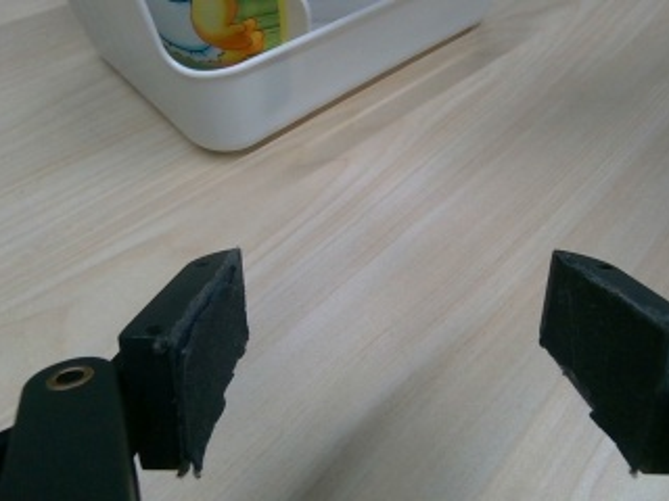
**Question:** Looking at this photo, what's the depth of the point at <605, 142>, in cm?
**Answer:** It's roughly 23.3 cm from the lens.

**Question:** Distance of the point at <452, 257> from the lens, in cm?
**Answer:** Looks like 19.0 cm.

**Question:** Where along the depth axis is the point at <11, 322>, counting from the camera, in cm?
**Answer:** 16.9 cm from the camera.

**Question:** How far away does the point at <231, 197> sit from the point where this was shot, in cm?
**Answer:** Looks like 20.5 cm.

